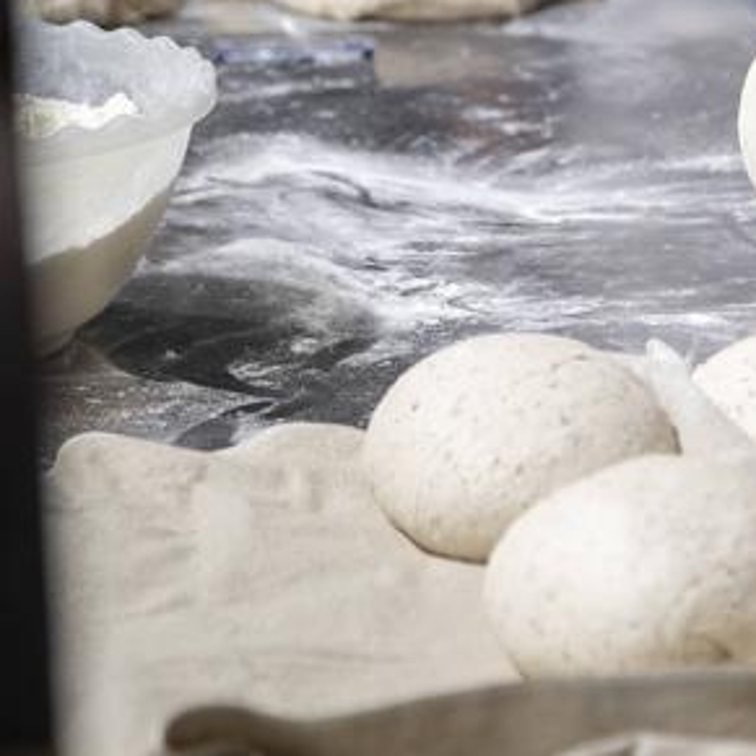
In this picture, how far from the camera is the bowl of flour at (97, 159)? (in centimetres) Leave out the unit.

209.5

